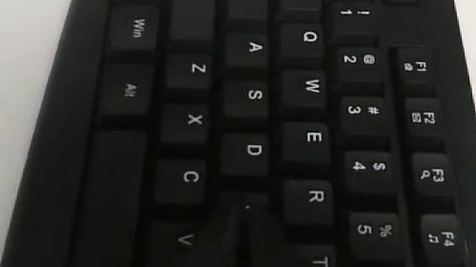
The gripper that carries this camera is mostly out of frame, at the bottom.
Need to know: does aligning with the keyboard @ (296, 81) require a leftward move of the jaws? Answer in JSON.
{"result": false}
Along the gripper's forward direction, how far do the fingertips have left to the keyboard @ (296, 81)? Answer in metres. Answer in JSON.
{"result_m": 0.049}
